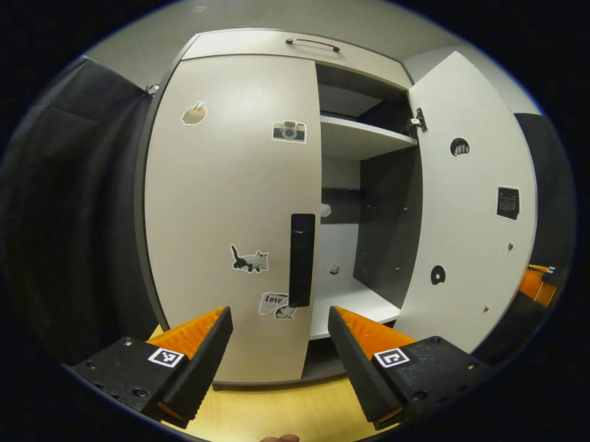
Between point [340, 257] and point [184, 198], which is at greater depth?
Point [340, 257].
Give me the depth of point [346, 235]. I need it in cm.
Approximately 62.2 cm.
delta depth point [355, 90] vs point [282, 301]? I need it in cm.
Approximately 10.8 cm.
